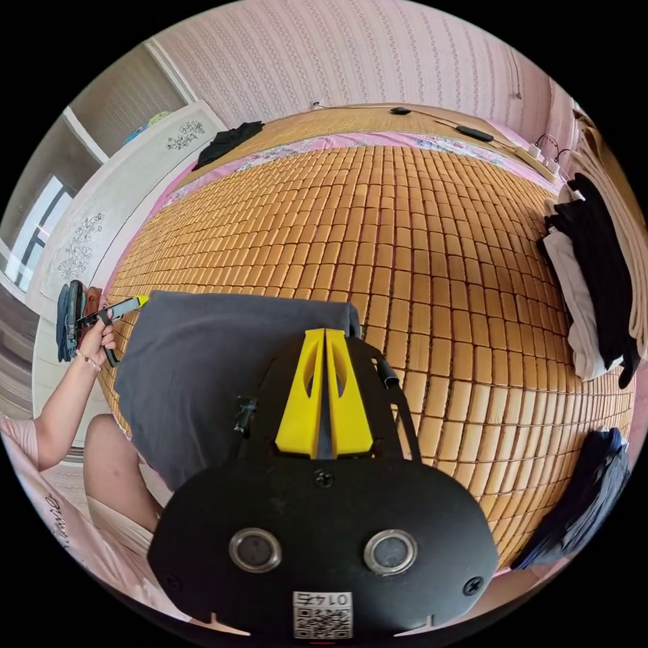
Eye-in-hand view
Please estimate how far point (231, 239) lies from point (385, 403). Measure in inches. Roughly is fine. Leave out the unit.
15
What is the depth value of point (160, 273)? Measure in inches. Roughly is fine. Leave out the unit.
14
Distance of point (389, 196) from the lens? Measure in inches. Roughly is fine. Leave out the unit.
10
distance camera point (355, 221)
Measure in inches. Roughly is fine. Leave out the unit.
10
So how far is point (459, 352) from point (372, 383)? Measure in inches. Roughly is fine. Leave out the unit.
6
